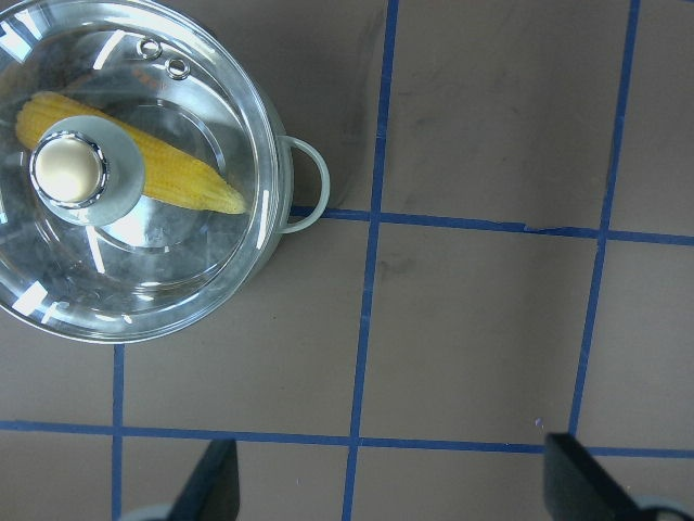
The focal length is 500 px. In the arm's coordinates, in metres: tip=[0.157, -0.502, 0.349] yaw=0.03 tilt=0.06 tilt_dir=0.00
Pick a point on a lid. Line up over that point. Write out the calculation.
Lid: at (124, 100)
Where the gripper would land: (343, 286)
Gap right in the image ≈ -0.186 m
Gap up in the image ≈ 0.172 m
Image right, in the arm's axes = (cos(yaw), sin(yaw)) = (cos(0.03), sin(0.03)) = (1.000, 0.030)
Image up, in the arm's axes = (-sin(yaw), cos(yaw)) = (-0.030, 1.000)
Move = gap right × image right + gap up × image up = -0.186 × (1.000, 0.030) + 0.172 × (-0.030, 1.000) = (-0.191, 0.166) m
Target = tip + move = (0.157, -0.502) + (-0.191, 0.166) = (-0.034, -0.336) m
Distance to move = √((-0.191)² + 0.166²) = 0.253 m
Lined up before moving (within 0.02 m)? 0.253 ≥ 0.02, so no
